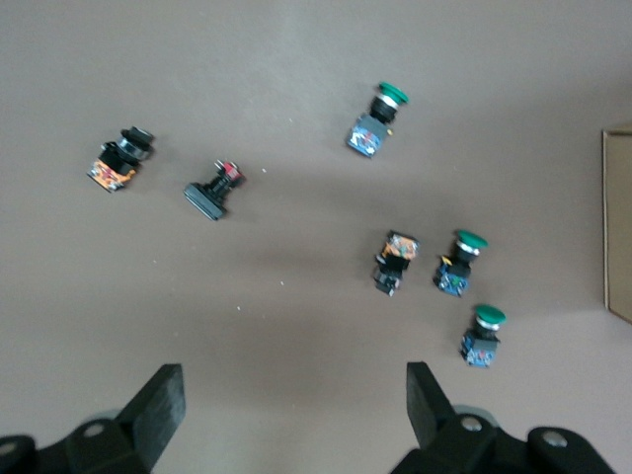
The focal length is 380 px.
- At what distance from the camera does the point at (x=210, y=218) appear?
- 44.3 centimetres
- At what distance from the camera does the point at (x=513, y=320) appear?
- 52.1 centimetres
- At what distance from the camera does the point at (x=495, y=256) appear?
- 49.5 centimetres
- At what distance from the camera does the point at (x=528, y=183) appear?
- 47.0 centimetres
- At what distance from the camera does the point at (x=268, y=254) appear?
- 48.5 centimetres
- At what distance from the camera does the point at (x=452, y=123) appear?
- 44.9 centimetres
